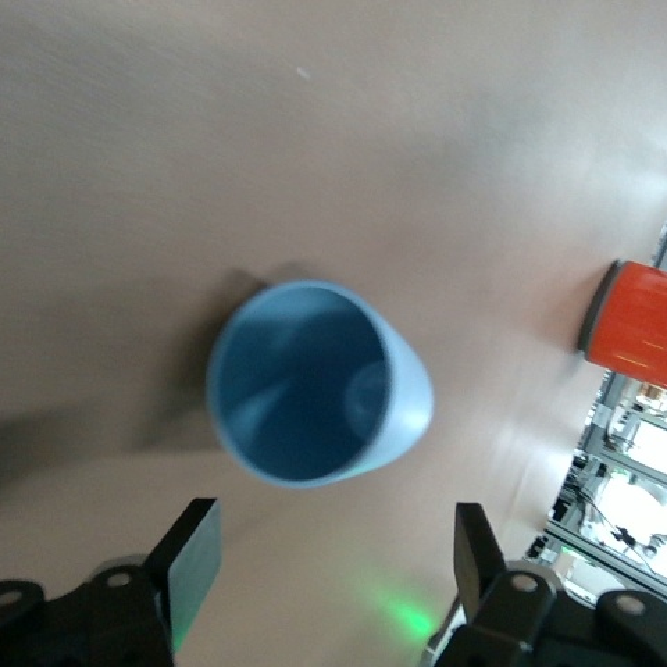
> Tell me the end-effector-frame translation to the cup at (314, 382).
Left: 0.019m, then up: 0.030m, then forward: 0.116m.
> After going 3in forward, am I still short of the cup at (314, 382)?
Yes.
